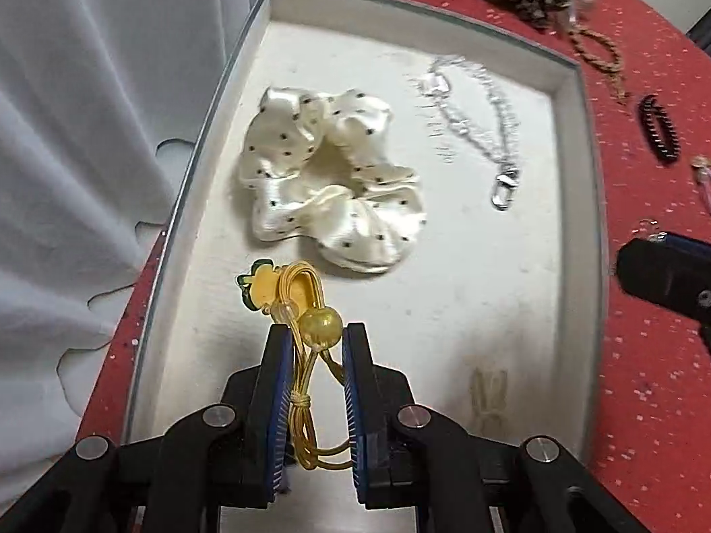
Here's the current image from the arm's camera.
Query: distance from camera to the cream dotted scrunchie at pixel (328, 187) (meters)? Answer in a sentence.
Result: The camera sees the cream dotted scrunchie at pixel (328, 187) at a depth of 0.187 meters.
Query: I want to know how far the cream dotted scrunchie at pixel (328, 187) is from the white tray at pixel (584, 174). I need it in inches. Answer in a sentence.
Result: The cream dotted scrunchie at pixel (328, 187) and the white tray at pixel (584, 174) sit about 6.0 inches from each other.
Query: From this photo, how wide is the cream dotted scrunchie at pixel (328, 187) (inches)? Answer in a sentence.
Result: Width-wise, the cream dotted scrunchie at pixel (328, 187) comes in at 3.6 inches.
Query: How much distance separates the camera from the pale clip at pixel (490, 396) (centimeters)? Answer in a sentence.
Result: Relative to the camera, the pale clip at pixel (490, 396) sits at a depth of 18.6 centimeters.
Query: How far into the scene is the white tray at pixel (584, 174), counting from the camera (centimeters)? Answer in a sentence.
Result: The range from the camera to the white tray at pixel (584, 174) is 20.6 centimeters.
